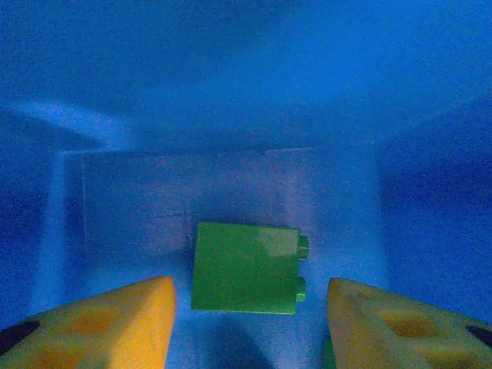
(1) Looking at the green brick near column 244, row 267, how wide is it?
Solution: About 1.5 inches, judging by the image.
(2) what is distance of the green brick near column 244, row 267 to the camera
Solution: That's 4.3 inches.
